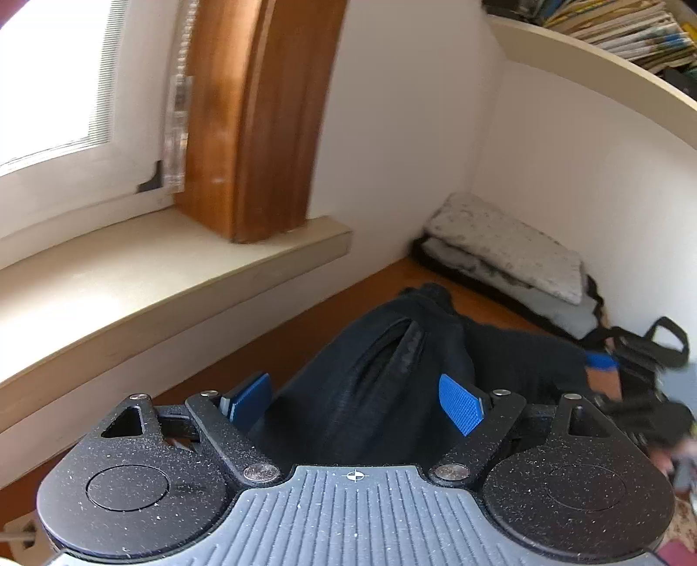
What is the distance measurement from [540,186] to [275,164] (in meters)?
0.67

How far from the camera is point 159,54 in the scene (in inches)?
6.79

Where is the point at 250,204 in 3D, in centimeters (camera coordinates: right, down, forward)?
(-7.6, -6.1, 21.6)

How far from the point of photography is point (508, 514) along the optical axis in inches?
1.72

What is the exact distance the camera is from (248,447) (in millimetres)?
66

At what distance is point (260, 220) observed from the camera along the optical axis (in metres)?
0.23

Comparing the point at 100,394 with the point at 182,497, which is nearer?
the point at 182,497

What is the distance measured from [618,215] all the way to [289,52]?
75.3 cm

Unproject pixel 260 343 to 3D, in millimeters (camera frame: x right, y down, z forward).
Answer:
(-94, 51, 305)

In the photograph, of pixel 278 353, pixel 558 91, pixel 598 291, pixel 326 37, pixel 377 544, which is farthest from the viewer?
pixel 598 291

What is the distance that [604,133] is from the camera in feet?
1.67

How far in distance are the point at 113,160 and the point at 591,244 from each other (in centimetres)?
86.3

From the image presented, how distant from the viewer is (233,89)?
17.7cm

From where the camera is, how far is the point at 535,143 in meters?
0.61

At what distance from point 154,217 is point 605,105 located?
0.85 meters

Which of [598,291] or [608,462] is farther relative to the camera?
[598,291]

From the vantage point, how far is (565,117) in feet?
1.81

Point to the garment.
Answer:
(370, 379)
